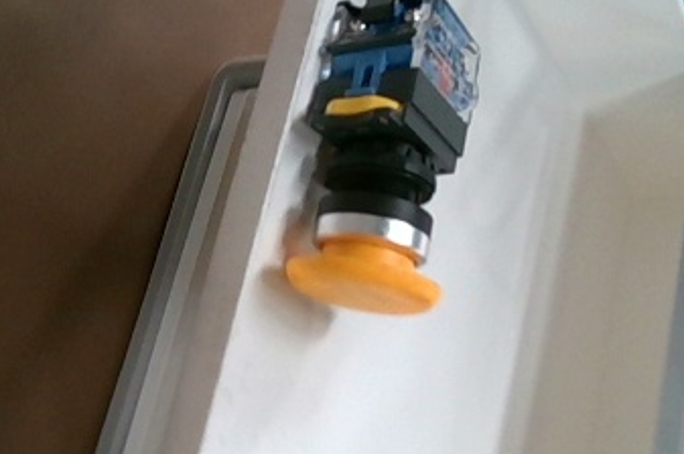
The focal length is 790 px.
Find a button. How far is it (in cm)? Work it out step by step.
Pixel: (382, 165)
Edge pixels: (316, 133), (459, 160)
Size in pixels = sqrt((459 - 316)**2 + (160 - 133)**2) = 146 px
Real size ~ 4.2 cm
Distance = focal length * real size / size in pixels = 790 * 4.2 / 146 = 22.7 cm
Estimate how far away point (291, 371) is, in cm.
22.4
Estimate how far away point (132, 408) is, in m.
0.434
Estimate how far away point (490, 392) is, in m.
0.330
